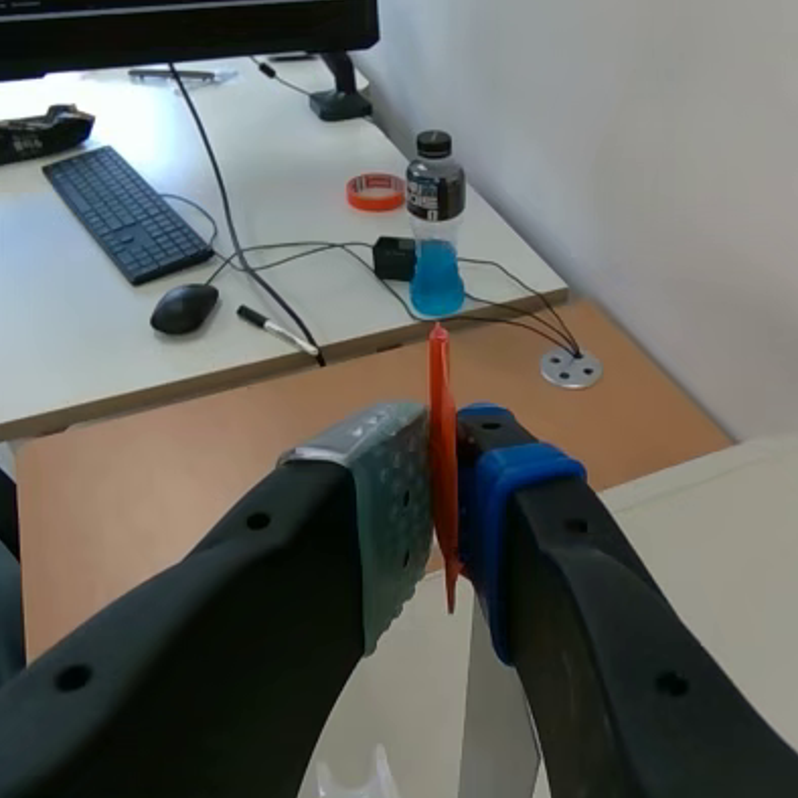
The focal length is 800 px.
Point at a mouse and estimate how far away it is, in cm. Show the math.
Location: (185, 308)
Endpoints: (161, 332), (207, 286)
Apparent span = √((207 − 161)² + (332 − 286)²) = 65 px
Physical span ≈ 8.3 cm
Distance from the camera = focal length × physical span ÷ apparent span = 800 × 8.3 ÷ 65 = 102.2 cm
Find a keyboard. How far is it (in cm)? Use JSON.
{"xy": [148, 242], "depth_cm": 108.7}
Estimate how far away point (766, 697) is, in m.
0.41
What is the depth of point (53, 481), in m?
0.79
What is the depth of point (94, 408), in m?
0.87
